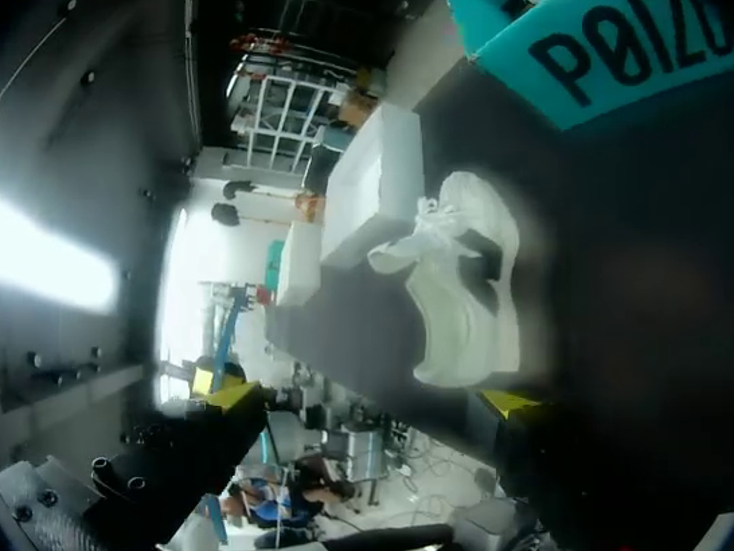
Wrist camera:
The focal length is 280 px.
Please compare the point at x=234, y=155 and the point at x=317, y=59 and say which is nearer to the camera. point at x=317, y=59
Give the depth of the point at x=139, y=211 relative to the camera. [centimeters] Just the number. 320
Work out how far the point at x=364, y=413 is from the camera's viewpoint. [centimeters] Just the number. 205
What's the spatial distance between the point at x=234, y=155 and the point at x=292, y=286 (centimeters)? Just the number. 446
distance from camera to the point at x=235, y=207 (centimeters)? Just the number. 430
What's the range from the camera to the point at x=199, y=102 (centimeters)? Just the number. 339
